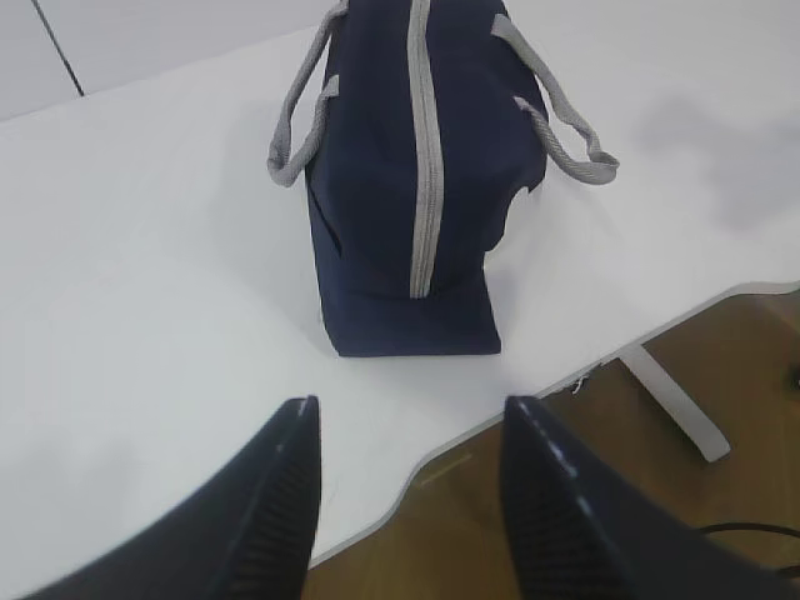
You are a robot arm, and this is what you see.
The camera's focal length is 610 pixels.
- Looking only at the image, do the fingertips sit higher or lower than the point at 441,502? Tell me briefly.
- In the image, the fingertips appear higher than the point at 441,502.
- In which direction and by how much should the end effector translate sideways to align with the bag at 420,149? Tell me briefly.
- 0.8 centimetres right.
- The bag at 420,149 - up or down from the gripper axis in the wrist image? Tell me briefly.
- In the picture, up.
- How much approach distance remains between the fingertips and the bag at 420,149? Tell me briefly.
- Around 27.2 centimetres forward.
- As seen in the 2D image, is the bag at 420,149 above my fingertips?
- Yes.
